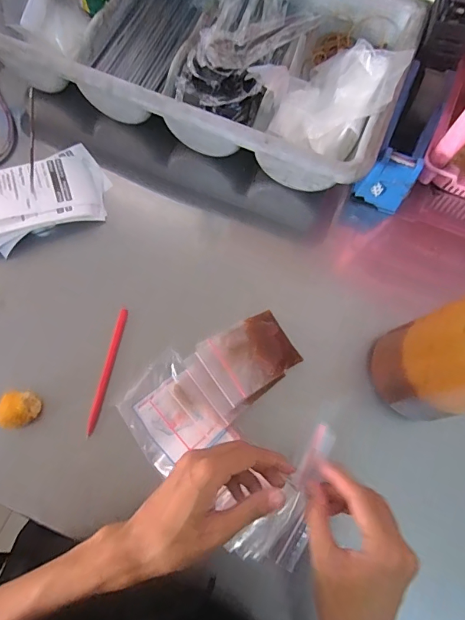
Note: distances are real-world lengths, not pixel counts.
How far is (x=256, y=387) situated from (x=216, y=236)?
197 mm

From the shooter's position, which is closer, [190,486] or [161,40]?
[190,486]

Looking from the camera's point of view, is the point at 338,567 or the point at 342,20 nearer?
the point at 338,567

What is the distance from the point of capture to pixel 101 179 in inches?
20.38

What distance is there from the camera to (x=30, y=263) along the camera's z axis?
0.49m

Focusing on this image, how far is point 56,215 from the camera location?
1.566 feet

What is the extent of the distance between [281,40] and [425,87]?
0.592ft

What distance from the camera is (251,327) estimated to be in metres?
0.46

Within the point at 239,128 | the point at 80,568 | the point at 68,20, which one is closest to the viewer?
the point at 80,568

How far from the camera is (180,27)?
0.58 metres

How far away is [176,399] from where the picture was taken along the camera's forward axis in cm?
44.5

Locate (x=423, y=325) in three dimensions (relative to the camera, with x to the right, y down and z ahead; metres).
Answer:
(0.165, 0.013, 0.383)

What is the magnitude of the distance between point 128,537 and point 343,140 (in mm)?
429

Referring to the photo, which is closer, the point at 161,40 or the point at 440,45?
the point at 440,45

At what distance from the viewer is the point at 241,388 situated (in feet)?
1.44

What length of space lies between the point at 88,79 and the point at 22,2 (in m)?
0.17

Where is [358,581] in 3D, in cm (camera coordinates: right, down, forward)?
(8.2, 17.9, 29.9)

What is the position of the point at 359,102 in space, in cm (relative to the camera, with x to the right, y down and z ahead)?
(14.6, -24.0, 49.0)

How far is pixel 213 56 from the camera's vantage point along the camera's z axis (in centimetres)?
49.1

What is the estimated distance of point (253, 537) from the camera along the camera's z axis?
42.5 centimetres

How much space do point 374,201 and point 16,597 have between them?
20.11 inches

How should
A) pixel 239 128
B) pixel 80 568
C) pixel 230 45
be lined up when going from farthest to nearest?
pixel 230 45, pixel 239 128, pixel 80 568

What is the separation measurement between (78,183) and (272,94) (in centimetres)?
25.3
